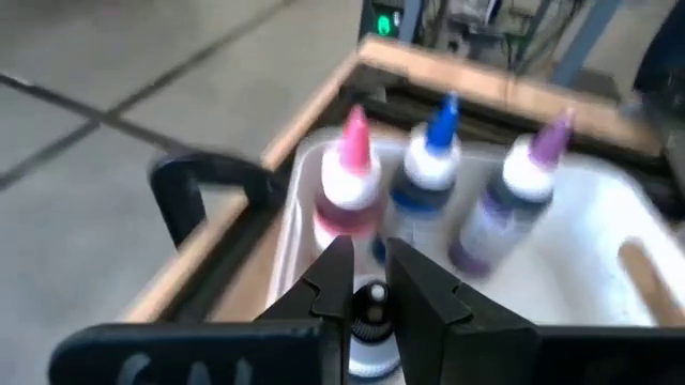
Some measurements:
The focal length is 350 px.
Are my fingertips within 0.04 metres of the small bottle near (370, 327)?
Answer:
yes
